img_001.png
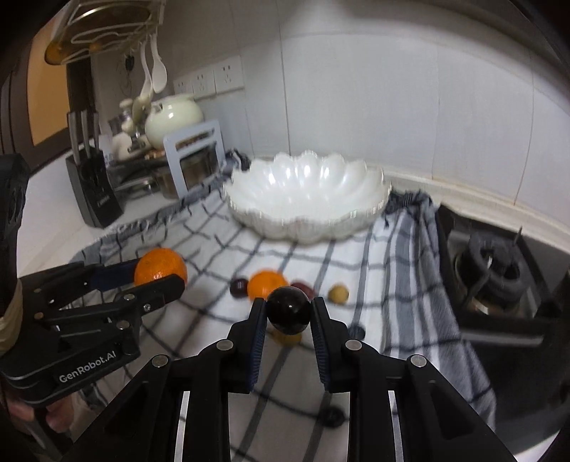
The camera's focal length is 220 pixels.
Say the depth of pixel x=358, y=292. It's roughly 24.2 cm from the lens.
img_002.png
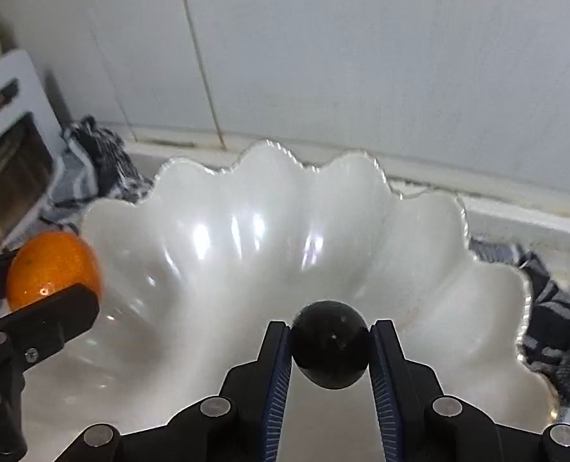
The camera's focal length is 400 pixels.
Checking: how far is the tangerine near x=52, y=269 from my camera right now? Maybe 13.3 cm.
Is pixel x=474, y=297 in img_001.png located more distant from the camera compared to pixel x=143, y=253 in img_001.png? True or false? false
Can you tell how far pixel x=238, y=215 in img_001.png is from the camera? Around 31.1 cm.
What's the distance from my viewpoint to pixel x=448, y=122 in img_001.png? 30.6 cm or so.
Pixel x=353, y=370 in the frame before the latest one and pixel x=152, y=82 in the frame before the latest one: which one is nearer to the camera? The nearer one is pixel x=353, y=370 in the frame before the latest one.
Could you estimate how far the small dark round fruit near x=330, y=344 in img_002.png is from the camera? 11.4 cm, roughly.
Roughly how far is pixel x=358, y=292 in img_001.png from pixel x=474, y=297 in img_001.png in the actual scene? About 14.0 cm apart.
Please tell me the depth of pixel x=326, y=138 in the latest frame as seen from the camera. It's 26.0 cm away.
